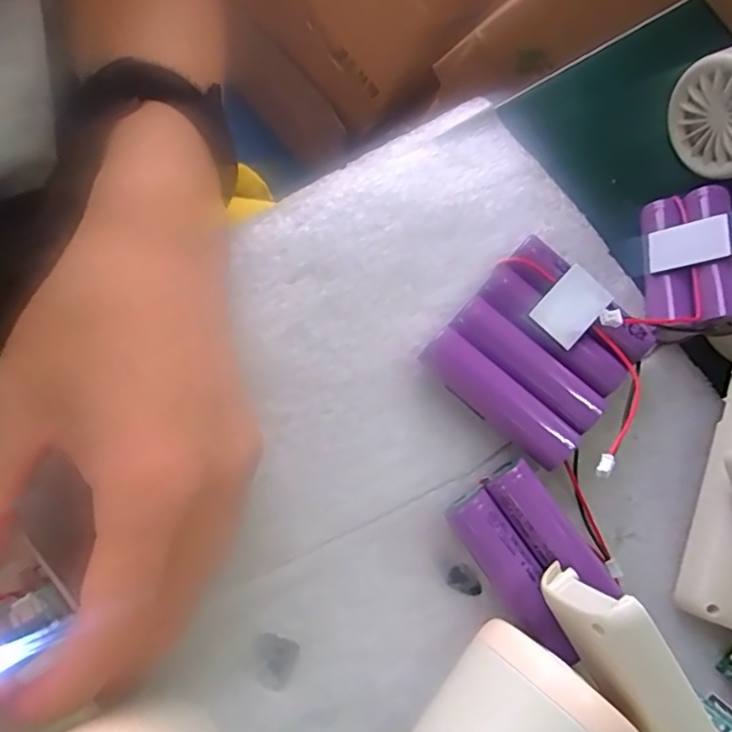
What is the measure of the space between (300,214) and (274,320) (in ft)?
0.162

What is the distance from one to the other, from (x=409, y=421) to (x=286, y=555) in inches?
2.69

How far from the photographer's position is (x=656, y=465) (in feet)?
0.780

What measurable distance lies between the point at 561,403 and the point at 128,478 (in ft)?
0.505

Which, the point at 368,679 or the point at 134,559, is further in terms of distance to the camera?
the point at 368,679

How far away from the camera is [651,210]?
269mm

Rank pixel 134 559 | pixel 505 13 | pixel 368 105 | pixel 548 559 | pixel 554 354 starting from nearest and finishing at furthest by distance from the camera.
pixel 134 559 < pixel 548 559 < pixel 554 354 < pixel 505 13 < pixel 368 105

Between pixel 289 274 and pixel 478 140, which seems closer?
pixel 289 274

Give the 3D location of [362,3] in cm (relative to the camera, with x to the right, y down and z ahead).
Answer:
(-0.5, -44.9, 71.5)

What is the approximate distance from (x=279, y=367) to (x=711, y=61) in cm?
22.9

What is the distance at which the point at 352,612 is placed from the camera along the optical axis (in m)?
0.211

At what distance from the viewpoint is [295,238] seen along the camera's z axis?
239 millimetres

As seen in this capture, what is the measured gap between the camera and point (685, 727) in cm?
16.3

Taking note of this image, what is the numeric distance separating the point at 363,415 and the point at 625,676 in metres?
0.120

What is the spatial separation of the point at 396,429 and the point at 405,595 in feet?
0.201

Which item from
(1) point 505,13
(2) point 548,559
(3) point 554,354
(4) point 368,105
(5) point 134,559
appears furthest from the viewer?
(4) point 368,105

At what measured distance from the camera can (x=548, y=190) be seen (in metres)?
0.264

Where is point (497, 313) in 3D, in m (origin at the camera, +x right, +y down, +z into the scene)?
(0.052, -0.021, 0.227)

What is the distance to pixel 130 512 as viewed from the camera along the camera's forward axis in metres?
0.154

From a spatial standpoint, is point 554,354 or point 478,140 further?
point 478,140

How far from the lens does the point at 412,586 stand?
21.5 centimetres

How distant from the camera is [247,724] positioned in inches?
7.82

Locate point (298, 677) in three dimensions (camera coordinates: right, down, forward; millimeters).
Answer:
(-24, 110, 204)
